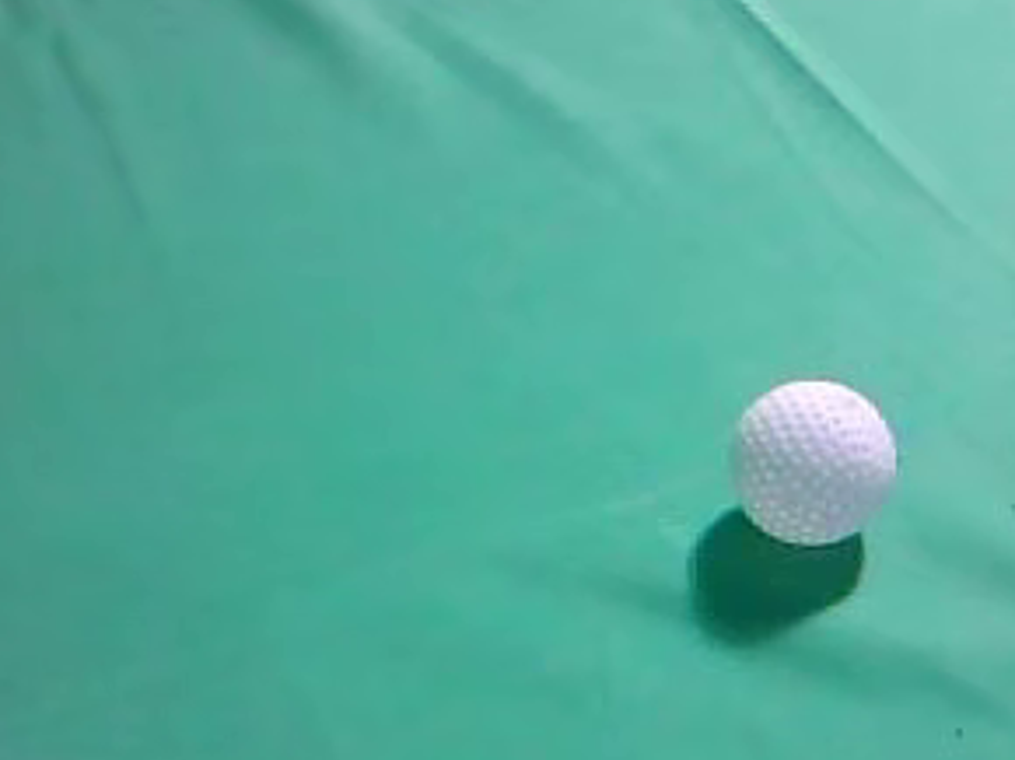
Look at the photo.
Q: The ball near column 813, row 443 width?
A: Close to 3.7 cm.
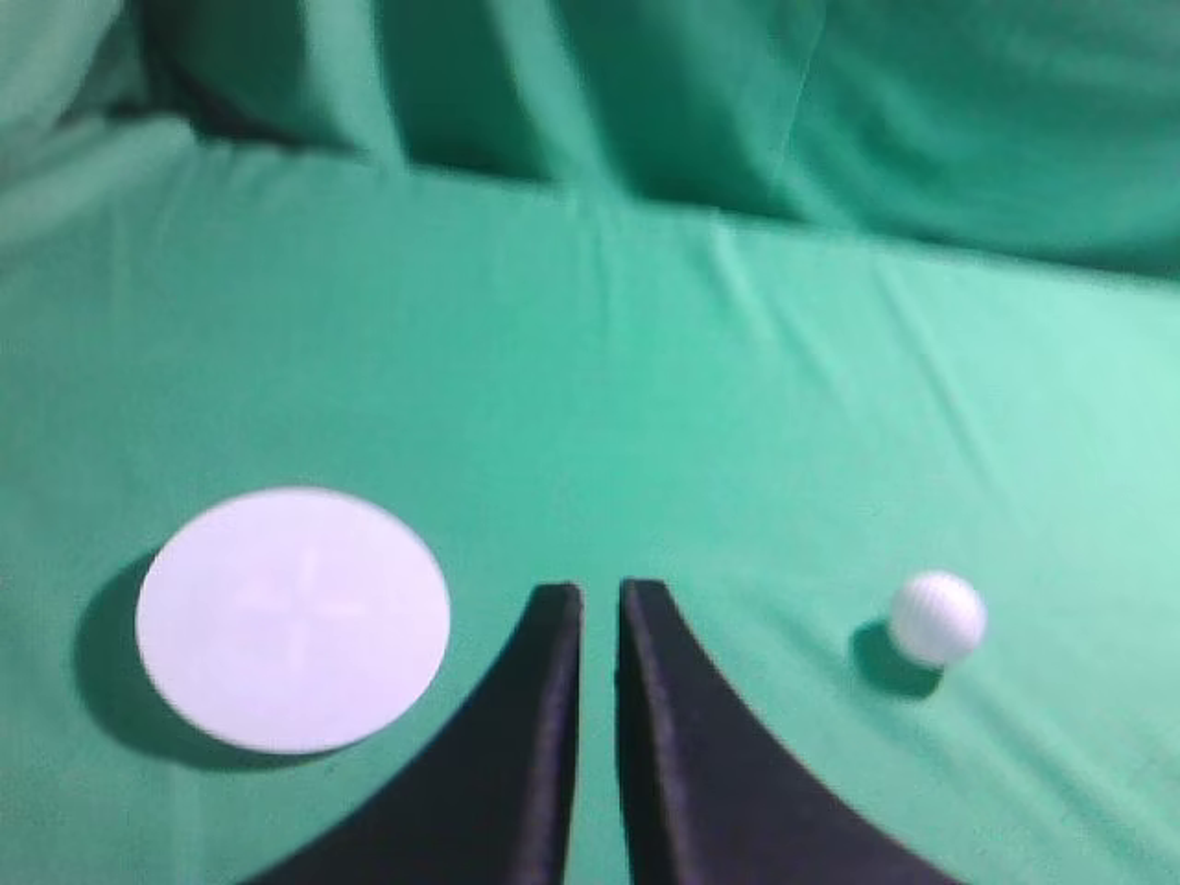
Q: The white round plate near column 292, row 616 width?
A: Close to 11.7 cm.
